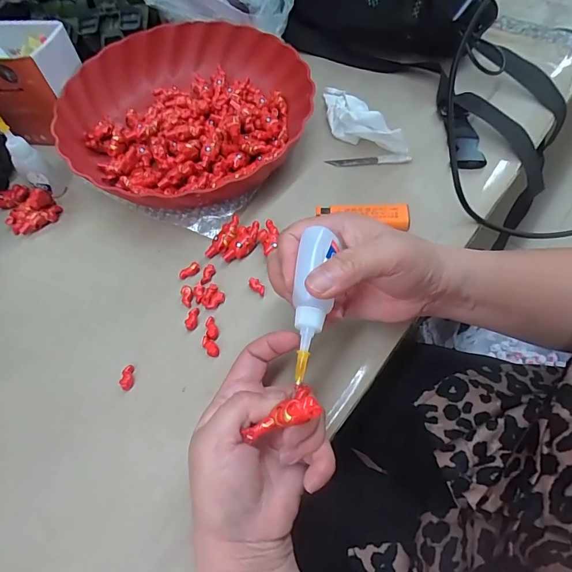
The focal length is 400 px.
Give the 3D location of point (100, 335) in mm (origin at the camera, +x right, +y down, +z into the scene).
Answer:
(-152, 41, 330)

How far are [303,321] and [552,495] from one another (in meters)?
0.153

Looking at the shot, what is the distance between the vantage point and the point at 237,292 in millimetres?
336

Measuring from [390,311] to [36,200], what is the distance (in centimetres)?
34.2

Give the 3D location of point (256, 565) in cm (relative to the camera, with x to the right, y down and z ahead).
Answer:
(-1.6, 14.9, 21.5)

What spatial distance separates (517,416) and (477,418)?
40 millimetres

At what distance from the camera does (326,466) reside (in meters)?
0.235

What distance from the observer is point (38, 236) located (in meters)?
0.388

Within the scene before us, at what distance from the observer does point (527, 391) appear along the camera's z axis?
394mm

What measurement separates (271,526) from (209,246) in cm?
22.5

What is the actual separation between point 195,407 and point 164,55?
396 mm

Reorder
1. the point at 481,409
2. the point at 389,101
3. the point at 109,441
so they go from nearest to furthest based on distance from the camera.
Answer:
1. the point at 109,441
2. the point at 481,409
3. the point at 389,101

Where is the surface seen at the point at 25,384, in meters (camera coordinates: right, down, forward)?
(-0.202, 0.076, 0.311)

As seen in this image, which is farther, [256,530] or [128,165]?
[128,165]

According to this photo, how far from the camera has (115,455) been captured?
28.1 cm

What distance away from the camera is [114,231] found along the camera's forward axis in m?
0.390

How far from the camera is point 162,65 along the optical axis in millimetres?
463

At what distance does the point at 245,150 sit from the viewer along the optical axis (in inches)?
15.50

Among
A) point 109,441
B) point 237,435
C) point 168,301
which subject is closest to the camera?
point 237,435

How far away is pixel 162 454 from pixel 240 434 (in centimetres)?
8.9

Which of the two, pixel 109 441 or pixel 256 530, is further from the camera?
pixel 109 441

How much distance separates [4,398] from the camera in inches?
12.11

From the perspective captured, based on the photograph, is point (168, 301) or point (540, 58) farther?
point (540, 58)
